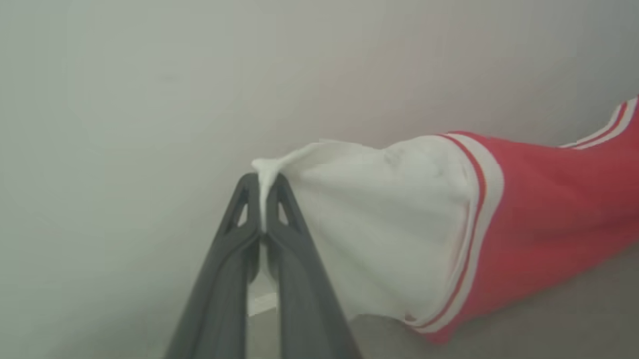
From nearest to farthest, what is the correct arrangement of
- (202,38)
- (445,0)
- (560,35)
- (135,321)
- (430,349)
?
(430,349), (202,38), (445,0), (560,35), (135,321)

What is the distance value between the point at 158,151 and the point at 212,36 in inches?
4.98

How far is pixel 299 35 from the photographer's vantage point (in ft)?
0.935

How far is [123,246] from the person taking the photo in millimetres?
362

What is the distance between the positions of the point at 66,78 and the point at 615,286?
46.2 cm

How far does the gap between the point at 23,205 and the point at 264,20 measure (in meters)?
0.320

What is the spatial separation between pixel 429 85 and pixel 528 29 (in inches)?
4.25

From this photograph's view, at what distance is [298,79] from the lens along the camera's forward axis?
1.002 ft

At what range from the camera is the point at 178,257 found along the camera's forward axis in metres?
0.387

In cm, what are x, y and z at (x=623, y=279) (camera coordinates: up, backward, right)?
(-7.1, -25.3, 21.4)

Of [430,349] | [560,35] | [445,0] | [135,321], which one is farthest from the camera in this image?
[135,321]

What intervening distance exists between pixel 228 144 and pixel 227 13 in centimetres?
12.4

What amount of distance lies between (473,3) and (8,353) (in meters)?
0.699

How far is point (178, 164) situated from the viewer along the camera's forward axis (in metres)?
0.323

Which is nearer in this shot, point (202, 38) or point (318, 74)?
point (202, 38)

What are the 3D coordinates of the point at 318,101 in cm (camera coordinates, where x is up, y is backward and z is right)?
(7.7, -32.1, -0.2)

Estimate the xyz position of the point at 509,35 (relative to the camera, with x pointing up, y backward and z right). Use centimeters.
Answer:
(14.1, -33.1, 18.4)

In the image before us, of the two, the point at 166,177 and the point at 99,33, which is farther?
the point at 166,177

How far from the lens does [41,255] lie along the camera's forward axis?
0.344 meters

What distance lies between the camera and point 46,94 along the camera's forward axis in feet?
0.846

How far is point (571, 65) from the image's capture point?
0.364 meters

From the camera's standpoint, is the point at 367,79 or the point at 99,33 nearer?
the point at 99,33

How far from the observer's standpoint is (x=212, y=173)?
1.106ft
